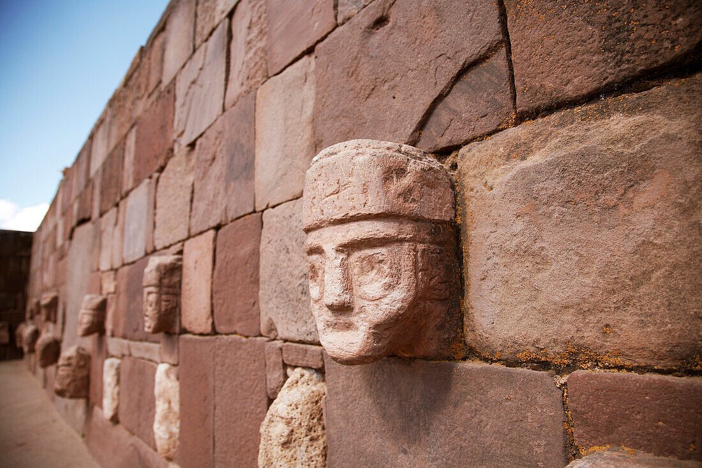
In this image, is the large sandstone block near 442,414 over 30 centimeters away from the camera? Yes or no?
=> yes
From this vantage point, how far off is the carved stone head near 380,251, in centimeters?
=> 61.0
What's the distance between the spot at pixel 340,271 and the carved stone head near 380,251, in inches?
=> 2.3
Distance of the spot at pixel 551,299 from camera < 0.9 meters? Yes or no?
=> yes
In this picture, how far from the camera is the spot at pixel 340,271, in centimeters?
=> 62.4
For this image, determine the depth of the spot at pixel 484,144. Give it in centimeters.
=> 66.7
